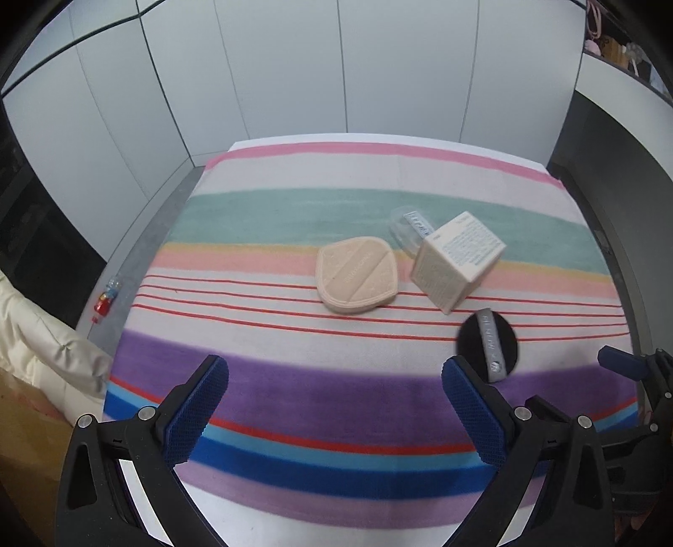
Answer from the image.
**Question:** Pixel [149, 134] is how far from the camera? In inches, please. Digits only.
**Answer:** 33.3

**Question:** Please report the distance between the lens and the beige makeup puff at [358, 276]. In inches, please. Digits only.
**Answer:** 7.6

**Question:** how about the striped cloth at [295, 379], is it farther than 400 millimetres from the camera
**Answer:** No.

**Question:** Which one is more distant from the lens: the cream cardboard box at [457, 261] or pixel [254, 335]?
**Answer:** pixel [254, 335]

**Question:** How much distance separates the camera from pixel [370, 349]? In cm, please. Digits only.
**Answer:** 17.9

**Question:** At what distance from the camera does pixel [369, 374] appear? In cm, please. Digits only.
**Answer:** 17.0

